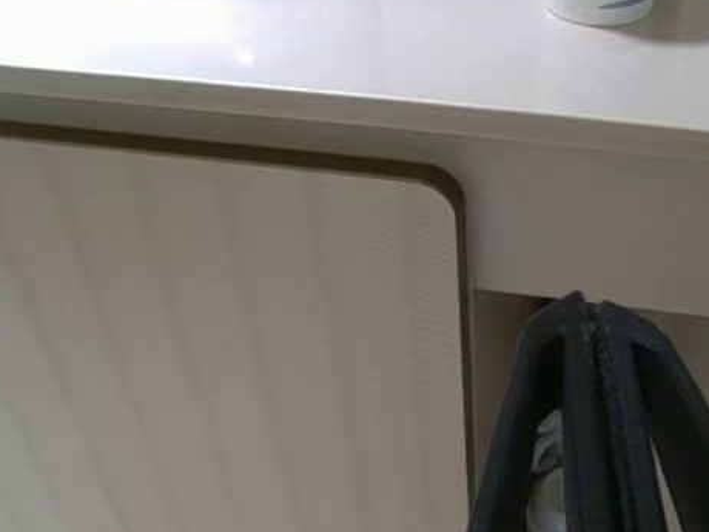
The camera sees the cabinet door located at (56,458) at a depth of 68 centimetres.
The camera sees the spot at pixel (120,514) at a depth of 70 centimetres.
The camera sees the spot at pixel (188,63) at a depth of 48 centimetres.
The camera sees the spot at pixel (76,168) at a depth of 51 centimetres.
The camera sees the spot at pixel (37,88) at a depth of 50 centimetres.
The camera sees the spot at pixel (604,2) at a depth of 48 centimetres.
